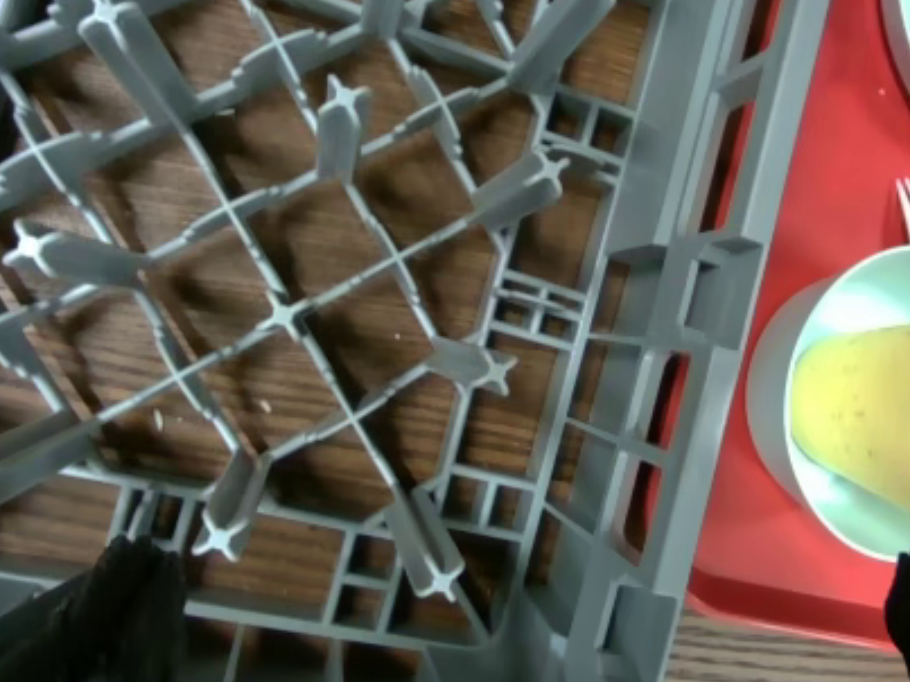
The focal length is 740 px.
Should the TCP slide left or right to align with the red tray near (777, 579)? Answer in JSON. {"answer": "right"}
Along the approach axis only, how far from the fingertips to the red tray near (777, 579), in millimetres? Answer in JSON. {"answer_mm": 163}
